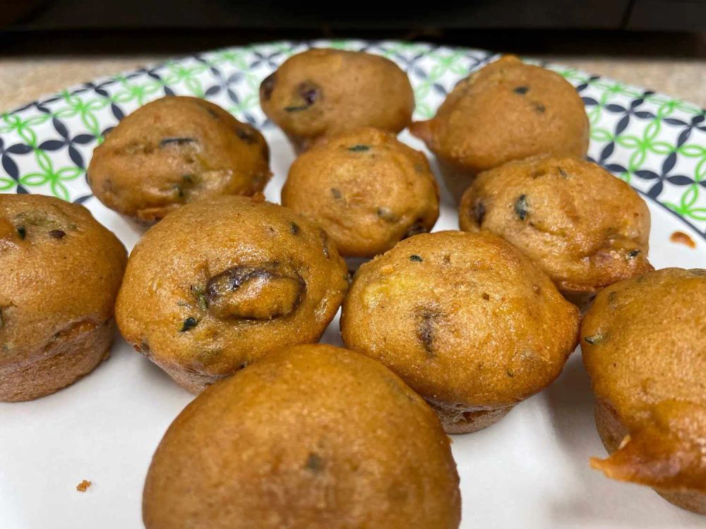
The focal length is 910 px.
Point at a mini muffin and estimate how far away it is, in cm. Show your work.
Position in the image: (462, 324)
Edges: (351, 286), (565, 360)
Apparent span = sqrt((565 - 351)**2 + (360 - 286)**2) = 226 px
Actual span ~ 4.6 cm
Distance from the camera = focal length * actual span / apparent span = 910 * 4.6 / 226 = 18.5 cm
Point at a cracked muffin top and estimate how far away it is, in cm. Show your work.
Position in the image: (228, 287)
Edges: (118, 321), (338, 255)
Apparent span = sqrt((338 - 118)**2 + (321 - 255)**2) = 230 px
Actual span ~ 4.8 cm
Distance from the camera = focal length * actual span / apparent span = 910 * 4.8 / 230 = 19.0 cm
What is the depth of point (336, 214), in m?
0.22
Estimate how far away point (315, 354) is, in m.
0.17
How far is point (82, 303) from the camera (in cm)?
19.7
